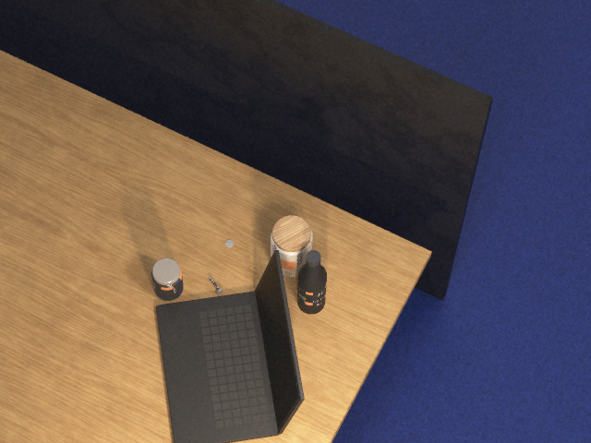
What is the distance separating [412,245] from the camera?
347.6 centimetres

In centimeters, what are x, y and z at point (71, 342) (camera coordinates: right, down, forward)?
(-47.5, 25.7, 336.9)

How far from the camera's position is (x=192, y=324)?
3378 mm

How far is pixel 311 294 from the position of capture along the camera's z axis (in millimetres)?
3308

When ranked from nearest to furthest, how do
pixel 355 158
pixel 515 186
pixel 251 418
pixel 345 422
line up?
pixel 251 418, pixel 355 158, pixel 345 422, pixel 515 186

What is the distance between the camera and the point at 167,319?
11.094 ft

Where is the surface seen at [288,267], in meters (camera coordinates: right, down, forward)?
(-0.015, 0.097, 3.388)

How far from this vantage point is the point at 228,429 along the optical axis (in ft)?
10.750

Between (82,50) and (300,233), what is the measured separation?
2.906 ft

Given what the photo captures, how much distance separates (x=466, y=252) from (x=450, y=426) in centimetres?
48.2

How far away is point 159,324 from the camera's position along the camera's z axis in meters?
3.377

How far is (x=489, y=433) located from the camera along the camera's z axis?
394.1 cm

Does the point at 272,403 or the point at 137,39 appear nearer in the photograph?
the point at 272,403

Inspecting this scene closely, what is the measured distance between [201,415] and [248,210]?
488 millimetres

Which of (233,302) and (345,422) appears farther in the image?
(345,422)

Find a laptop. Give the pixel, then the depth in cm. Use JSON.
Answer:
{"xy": [231, 364], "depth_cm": 333.8}

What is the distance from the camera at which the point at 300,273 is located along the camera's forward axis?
10.758 feet

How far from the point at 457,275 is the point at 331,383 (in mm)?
886

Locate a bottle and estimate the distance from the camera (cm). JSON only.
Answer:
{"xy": [311, 284], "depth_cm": 327.1}
